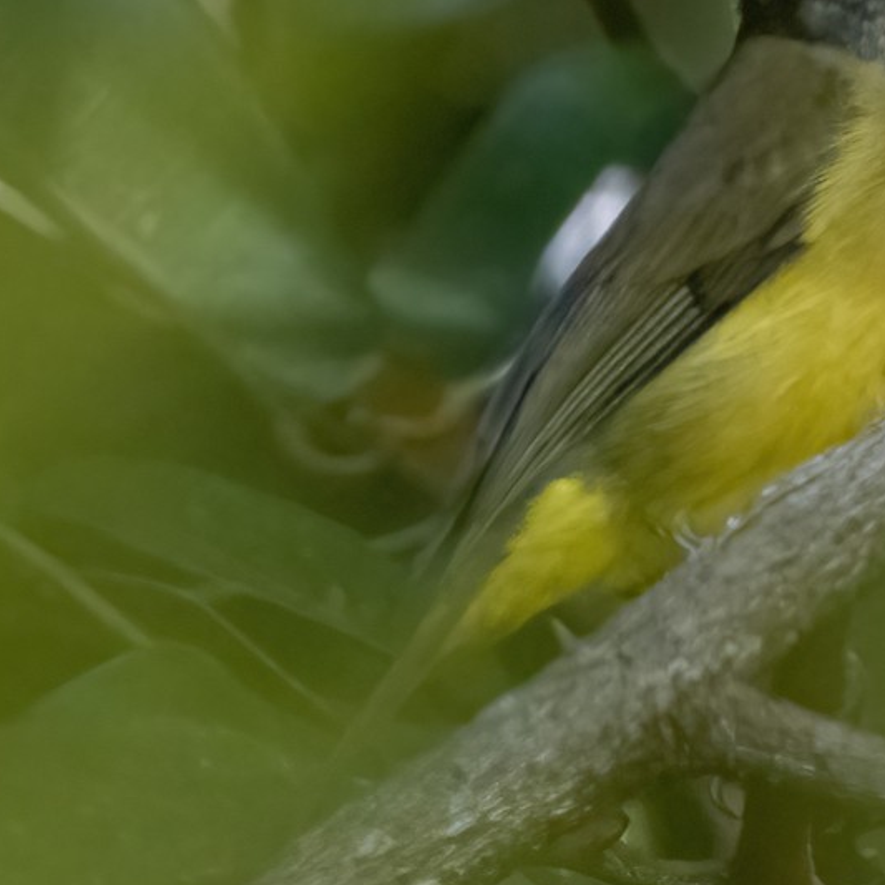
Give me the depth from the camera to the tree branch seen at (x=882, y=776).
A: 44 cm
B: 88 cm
A
